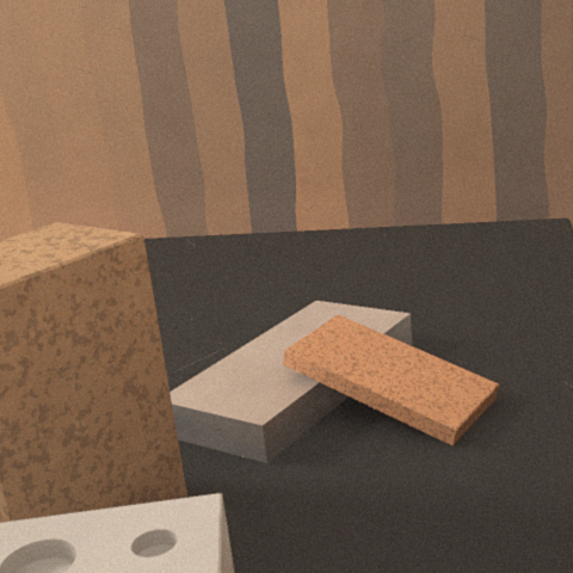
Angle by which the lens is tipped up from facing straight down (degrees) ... 71 degrees
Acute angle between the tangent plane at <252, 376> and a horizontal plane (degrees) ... 0 degrees
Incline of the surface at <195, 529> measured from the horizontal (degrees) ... 0 degrees
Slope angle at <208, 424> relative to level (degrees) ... 90 degrees
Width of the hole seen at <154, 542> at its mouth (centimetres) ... 1 cm
